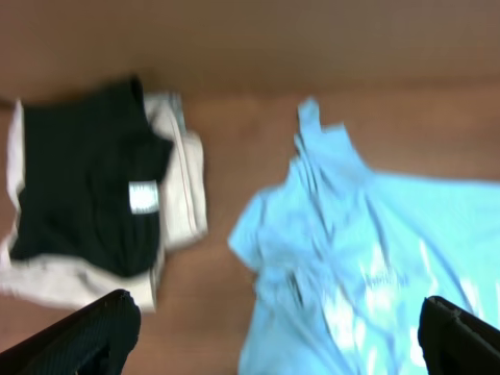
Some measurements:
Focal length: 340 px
Relative to my fingers, the black garment @ [95, 150] is on my left.
The horizontal offset in the image from the tool tip to the white label @ [144, 191] is 156 mm left.
Ignoring sideways offset, the black garment @ [95, 150] is ahead of the fingertips along the approach axis by 311 mm.
For the fingertips to be even with the white label @ [144, 191], the arm must advance 284 mm.
